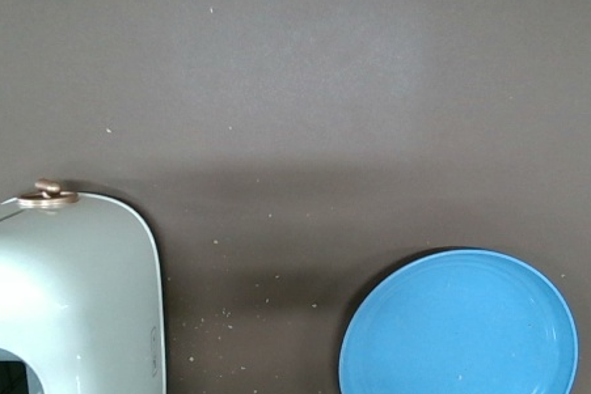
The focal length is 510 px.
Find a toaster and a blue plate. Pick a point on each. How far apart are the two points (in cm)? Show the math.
Toaster: at (26, 299), depth ≈ 25.1 cm
Blue plate: at (467, 327), depth ≈ 42.9 cm
Offset in the image plane ≈ 28.2 cm
Depth offset = 42.9 − 25.1 = 17.8 cm
Distance = √(offset in the image plane² + depth offset²) = √(28.2² + 17.8²) = 33.3 cm
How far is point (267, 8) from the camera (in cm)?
37.8
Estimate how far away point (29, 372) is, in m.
0.261
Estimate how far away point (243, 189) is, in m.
0.404
